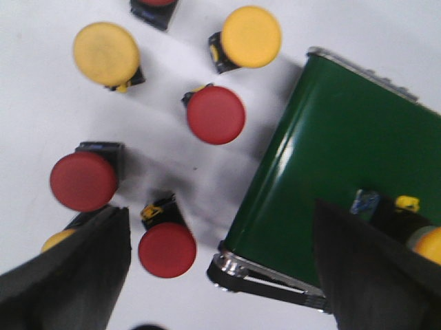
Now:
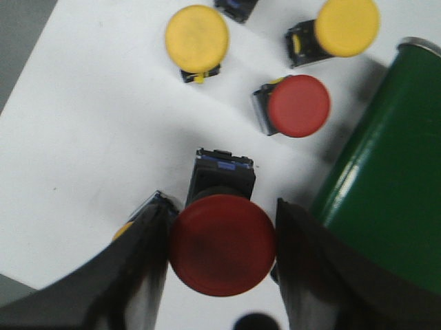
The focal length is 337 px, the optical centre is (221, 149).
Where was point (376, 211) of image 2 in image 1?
[293, 209]
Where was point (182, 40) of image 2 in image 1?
[91, 57]
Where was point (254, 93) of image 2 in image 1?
[181, 100]
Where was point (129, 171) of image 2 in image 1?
hidden
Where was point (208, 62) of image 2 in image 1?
[120, 75]
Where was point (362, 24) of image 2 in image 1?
[268, 36]
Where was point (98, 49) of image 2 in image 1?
[20, 61]
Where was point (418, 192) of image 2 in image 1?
[331, 189]
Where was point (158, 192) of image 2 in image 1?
hidden
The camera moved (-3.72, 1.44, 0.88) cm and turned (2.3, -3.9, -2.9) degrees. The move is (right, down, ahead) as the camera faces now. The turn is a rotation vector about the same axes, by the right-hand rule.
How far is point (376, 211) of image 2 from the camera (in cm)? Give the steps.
Same point in image 1: (293, 209)
Lens distortion: small
With the camera's turn undone = (293, 209) rotated by (-2.3, 3.9, 2.9) degrees = (314, 228)
Shift in x = 314 - 376 = -62 px
Pixels from centre = 314 - 221 = 93 px
Depth = (focal length * move right - pixels from centre * move ahead) / shift = (337 * (-3.72) - 93 * 0.88) / (-62) = (-1253.64 - 81.84) / (-62) = -1335.48 / (-62) = 21.5 cm
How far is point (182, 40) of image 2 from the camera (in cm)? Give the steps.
Same point in image 1: (91, 57)
Lens distortion: small
With the camera's turn undone = (91, 57) rotated by (-2.3, 3.9, 2.9) degrees = (122, 68)
Shift in x = 122 - 182 = -60 px
Pixels from centre = 122 - 221 = -99 px
Depth = (focal length * move right - pixels from centre * move ahead) / shift = (337 * (-3.72) - (-99) * 0.88) / (-60) = (-1253.64 - (-87.12)) / (-60) = -1166.52 / (-60) = 19.4 cm
